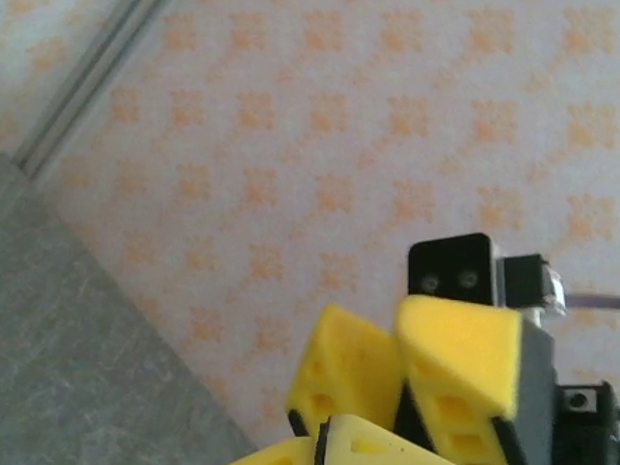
depth to point <20, 127>: 73.9 centimeters
point <376, 148> z-depth: 63.9 centimeters
camera range to point <226, 265>: 71.8 centimeters
